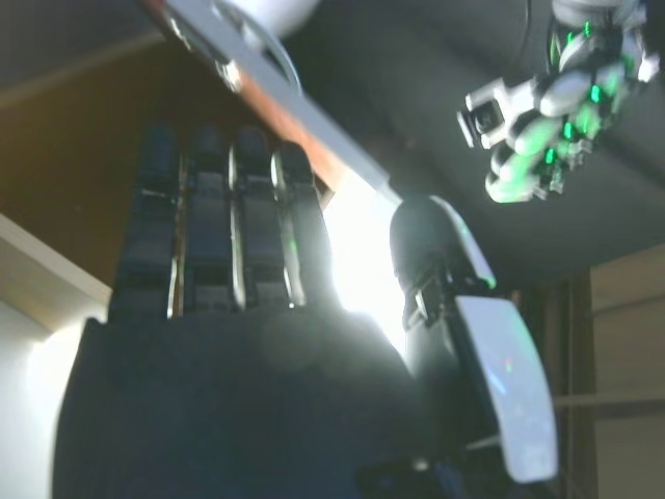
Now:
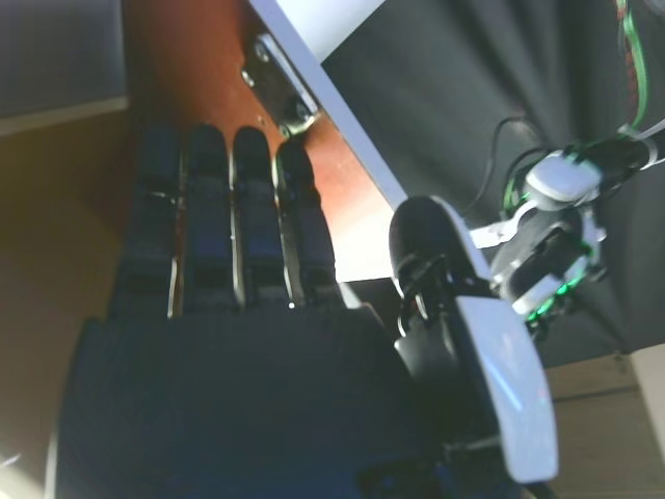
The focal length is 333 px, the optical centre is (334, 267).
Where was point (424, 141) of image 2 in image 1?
[462, 28]
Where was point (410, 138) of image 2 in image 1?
[447, 28]
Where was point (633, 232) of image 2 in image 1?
out of view
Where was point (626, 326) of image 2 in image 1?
out of view
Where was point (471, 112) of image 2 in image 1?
out of view
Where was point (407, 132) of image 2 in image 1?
[443, 21]
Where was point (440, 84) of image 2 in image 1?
out of view
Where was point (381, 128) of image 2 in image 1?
[414, 23]
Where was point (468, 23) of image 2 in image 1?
out of view
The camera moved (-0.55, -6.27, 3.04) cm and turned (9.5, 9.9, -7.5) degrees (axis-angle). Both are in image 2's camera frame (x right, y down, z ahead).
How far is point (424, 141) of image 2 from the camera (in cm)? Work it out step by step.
Same point in image 1: (462, 28)
Lens distortion: too large to triangulate
Estimated depth ≈ 73.6 cm
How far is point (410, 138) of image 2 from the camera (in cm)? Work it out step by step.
Same point in image 1: (447, 28)
Lens distortion: too large to triangulate
Estimated depth ≈ 74.3 cm
